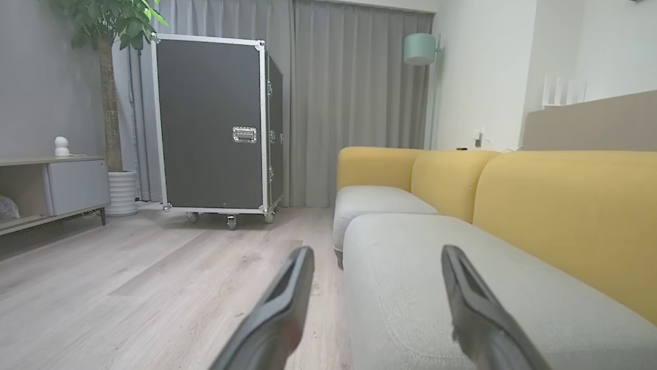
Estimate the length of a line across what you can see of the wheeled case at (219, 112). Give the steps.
Actual size ≈ 118.0 cm
Opposite edges: (215, 37), (226, 214)
Apparent size = √((226 - 215)² + (214 - 37)²) = 177 px
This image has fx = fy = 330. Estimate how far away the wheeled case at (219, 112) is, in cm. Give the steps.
Distance from the camera = focal length × actual size / apparent size = 330 × 118.0 / 177 = 220.0 cm
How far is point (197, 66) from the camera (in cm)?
214.2
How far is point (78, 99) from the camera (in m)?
2.456
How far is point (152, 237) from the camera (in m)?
2.126
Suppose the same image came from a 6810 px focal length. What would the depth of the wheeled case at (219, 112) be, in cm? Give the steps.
Distance from the camera = focal length × actual size / apparent size = 6810 × 118.0 / 177 = 4540.0 cm
